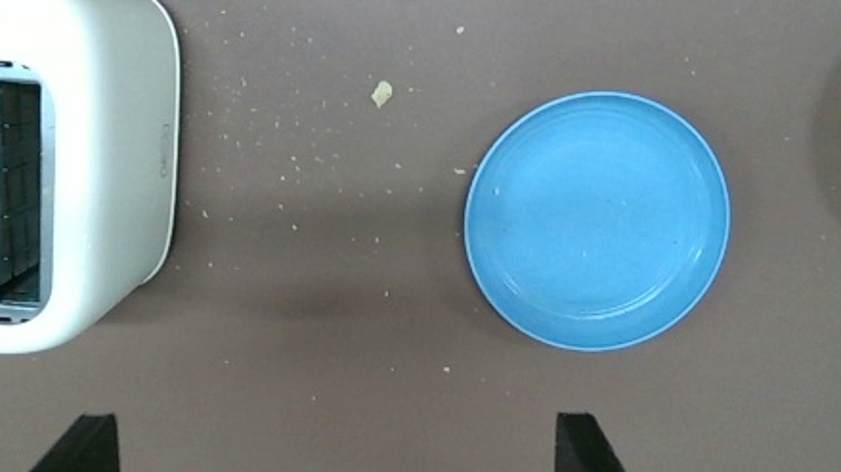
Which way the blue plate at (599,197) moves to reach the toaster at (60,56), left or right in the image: left.
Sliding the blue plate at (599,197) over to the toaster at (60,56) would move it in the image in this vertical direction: up.
